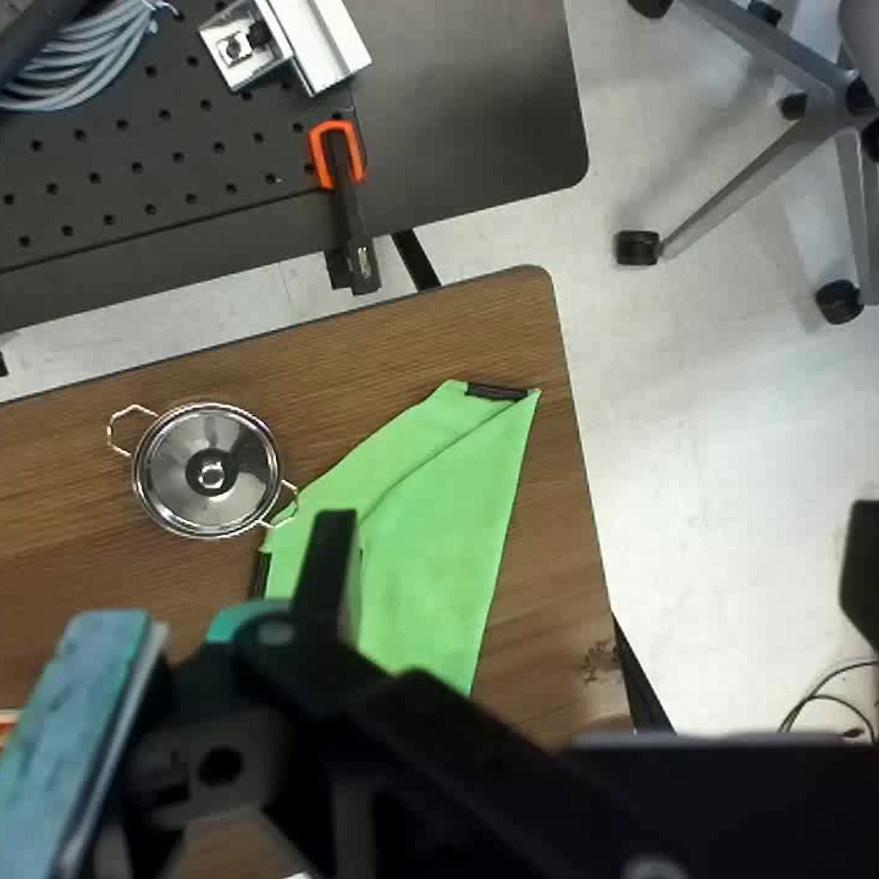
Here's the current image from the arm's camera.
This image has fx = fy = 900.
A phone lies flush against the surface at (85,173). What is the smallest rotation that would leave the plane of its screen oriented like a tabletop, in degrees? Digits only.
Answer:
2
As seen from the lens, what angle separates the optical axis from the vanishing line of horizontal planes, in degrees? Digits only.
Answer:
72
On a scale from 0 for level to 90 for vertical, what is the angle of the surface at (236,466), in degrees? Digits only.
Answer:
3
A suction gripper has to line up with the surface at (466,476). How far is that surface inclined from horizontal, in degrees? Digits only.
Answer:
6
